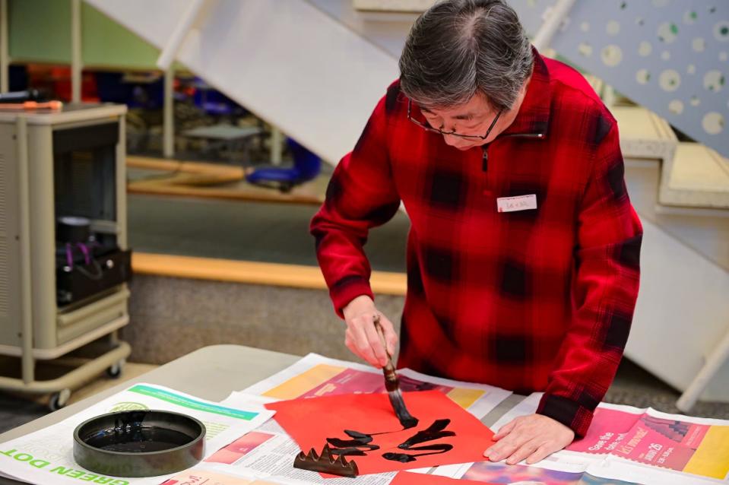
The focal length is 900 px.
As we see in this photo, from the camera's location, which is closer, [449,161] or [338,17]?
[449,161]

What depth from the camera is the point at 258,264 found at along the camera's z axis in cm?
330

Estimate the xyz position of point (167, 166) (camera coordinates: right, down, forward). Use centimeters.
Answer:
(-137, -53, 627)

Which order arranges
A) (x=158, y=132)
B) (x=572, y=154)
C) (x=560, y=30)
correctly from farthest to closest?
(x=158, y=132) > (x=560, y=30) > (x=572, y=154)

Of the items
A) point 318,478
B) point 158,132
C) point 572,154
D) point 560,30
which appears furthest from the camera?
point 158,132

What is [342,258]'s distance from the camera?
1503 millimetres

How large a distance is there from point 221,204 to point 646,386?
278 cm

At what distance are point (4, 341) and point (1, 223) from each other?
37 cm

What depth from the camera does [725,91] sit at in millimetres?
2387

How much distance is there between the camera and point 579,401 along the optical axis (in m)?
1.26

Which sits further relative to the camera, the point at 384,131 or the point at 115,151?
the point at 115,151

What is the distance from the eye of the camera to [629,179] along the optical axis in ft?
8.59

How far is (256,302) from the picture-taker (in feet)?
10.3

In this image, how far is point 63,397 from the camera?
112 inches

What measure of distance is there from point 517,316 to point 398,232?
3.00m

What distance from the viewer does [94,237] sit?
3.08 m

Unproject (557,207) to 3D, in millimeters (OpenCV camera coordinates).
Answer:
(292, -52, 1366)

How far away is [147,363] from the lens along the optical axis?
10.9ft

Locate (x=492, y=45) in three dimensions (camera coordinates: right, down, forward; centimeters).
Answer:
(16, -25, 115)

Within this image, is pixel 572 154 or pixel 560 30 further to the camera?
pixel 560 30

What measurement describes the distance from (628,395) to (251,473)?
6.94 ft

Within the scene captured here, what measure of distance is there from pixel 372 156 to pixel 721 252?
1594 millimetres

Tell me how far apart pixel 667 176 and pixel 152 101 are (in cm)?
492
